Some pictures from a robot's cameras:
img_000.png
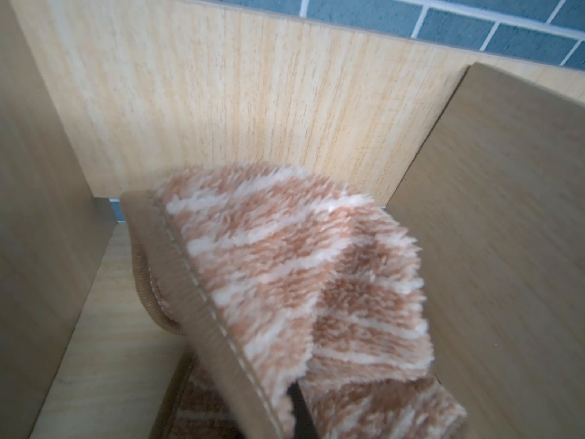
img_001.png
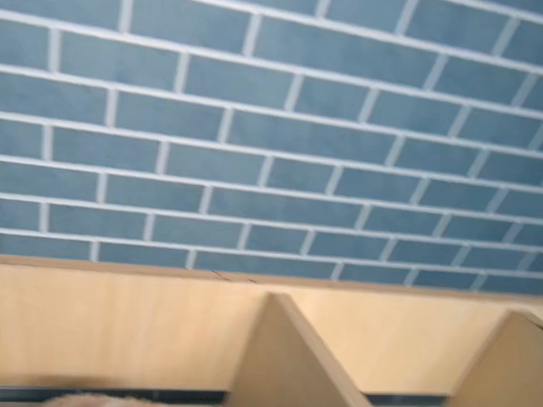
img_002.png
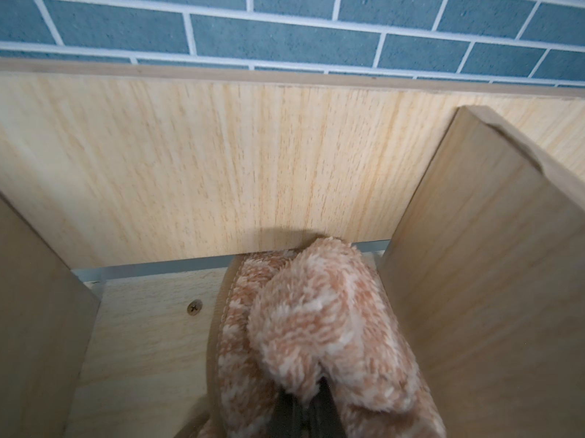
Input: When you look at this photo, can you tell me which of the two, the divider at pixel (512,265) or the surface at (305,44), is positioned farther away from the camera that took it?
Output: surface at (305,44)
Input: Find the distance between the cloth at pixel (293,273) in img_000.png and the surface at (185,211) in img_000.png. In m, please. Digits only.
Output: 0.034
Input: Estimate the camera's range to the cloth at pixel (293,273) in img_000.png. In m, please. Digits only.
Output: 0.068
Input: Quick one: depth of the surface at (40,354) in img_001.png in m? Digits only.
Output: 0.206
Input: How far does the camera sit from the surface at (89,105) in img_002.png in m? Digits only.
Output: 0.081
